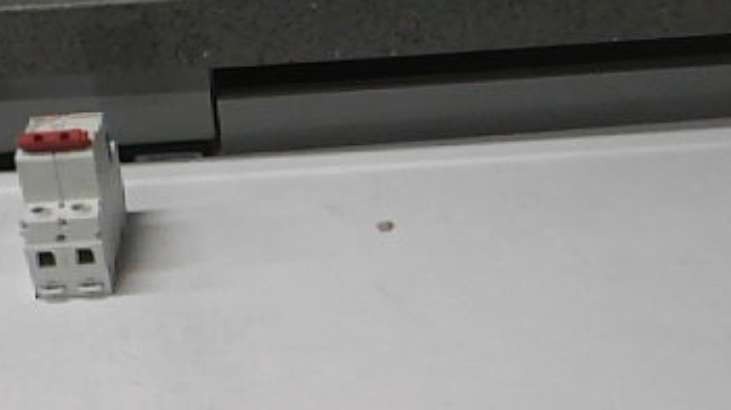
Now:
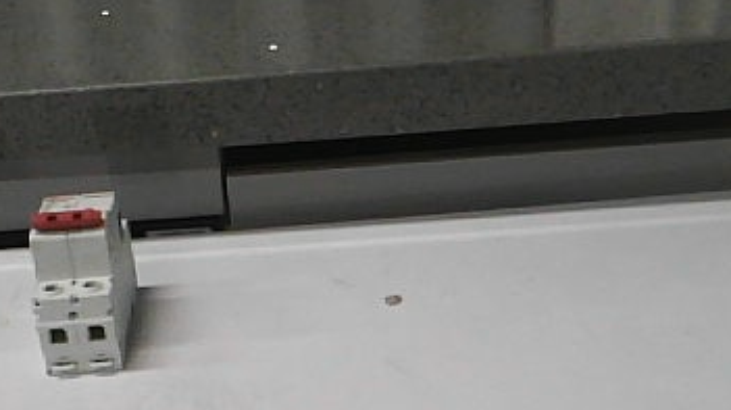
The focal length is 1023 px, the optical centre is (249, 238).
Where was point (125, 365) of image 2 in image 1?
[114, 289]
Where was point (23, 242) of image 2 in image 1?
[9, 165]
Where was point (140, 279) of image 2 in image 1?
[129, 204]
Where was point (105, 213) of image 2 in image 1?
[92, 133]
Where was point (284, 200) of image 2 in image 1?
[275, 125]
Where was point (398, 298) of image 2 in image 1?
[390, 225]
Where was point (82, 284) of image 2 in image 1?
[70, 206]
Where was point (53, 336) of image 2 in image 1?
[41, 259]
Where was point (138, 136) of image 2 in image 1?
[127, 56]
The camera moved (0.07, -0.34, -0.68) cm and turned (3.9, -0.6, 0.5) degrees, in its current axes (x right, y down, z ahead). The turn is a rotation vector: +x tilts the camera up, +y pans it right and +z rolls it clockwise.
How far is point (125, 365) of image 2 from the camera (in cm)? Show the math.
In image 1: (114, 289)
Lens distortion: small
Without the rotation = (114, 289) rotated by (-3.9, 0.6, -0.5) degrees = (125, 360)
Disparity in y = 360 - 365 = -5 px, too small to triangulate
Depth by eye ≈ 48.0 cm
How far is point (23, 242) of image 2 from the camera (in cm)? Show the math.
In image 1: (9, 165)
Lens distortion: small
Without the rotation = (9, 165) rotated by (-3.9, 0.6, -0.5) degrees = (21, 237)
Disparity in y = 237 - 242 = -5 px, too small to triangulate
Depth by eye ≈ 59.4 cm
